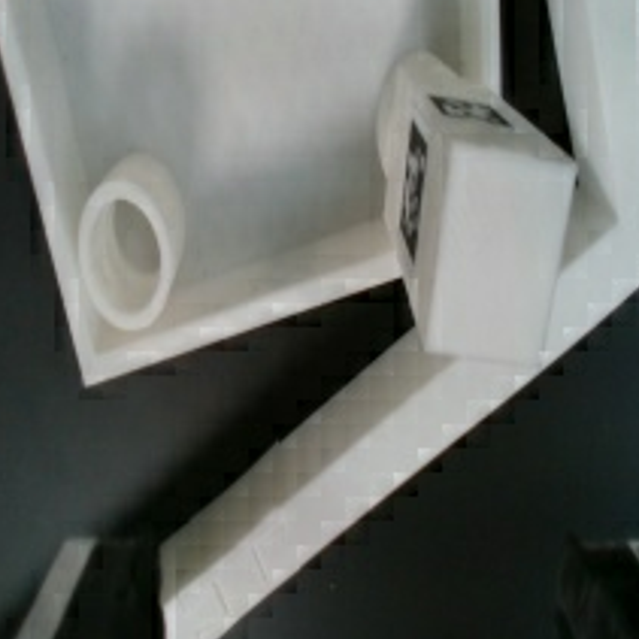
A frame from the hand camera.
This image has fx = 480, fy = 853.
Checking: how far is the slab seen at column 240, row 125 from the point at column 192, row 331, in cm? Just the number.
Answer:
5.0
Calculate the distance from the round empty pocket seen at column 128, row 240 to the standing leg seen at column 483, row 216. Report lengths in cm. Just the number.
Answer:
14.6
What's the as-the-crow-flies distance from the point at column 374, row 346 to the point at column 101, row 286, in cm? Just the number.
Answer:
11.5
